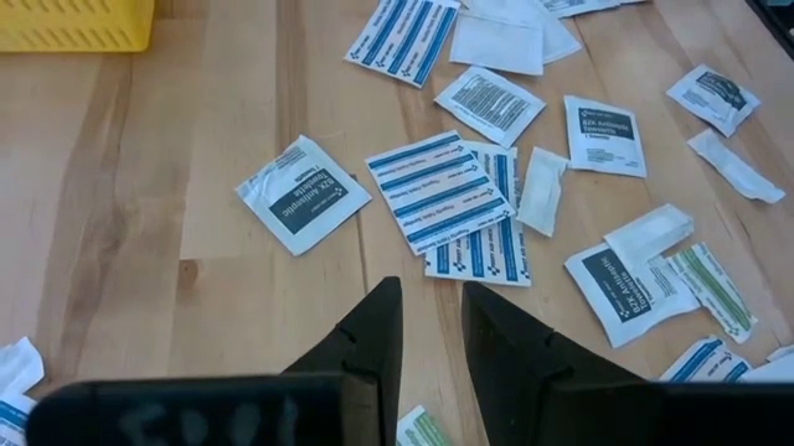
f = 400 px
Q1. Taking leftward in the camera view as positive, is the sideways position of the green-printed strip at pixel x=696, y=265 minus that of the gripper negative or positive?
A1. Negative

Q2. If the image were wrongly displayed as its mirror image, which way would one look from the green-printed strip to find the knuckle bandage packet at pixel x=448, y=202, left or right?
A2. Right

